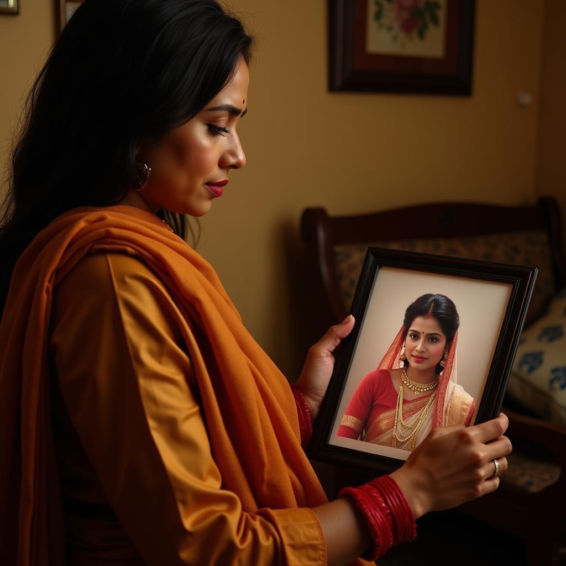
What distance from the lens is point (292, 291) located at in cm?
270

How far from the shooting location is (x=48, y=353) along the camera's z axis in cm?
103

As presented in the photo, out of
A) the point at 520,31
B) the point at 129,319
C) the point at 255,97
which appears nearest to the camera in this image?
the point at 129,319

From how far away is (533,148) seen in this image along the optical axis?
3258 millimetres

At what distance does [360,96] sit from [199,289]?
6.20ft

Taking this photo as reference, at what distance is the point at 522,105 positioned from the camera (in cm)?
318

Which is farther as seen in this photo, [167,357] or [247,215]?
[247,215]

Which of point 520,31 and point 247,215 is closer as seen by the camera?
point 247,215

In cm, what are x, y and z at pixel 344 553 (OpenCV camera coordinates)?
(8, 37, 102)

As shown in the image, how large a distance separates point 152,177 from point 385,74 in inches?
71.7

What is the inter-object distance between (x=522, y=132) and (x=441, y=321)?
7.07 feet

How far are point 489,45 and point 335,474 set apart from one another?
1827mm

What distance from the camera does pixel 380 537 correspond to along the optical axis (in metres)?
1.03

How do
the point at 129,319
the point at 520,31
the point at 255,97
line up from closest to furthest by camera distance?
the point at 129,319 → the point at 255,97 → the point at 520,31

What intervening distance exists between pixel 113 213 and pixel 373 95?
1924 millimetres

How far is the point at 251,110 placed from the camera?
8.17 feet

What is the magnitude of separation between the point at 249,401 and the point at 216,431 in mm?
67

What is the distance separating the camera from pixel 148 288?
994 mm

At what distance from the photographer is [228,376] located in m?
1.05

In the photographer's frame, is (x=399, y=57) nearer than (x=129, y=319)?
No

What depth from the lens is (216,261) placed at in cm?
253

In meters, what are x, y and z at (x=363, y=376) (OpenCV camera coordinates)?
(0.15, 0.17, 1.34)

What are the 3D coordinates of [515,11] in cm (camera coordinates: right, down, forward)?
(97, -113, 309)
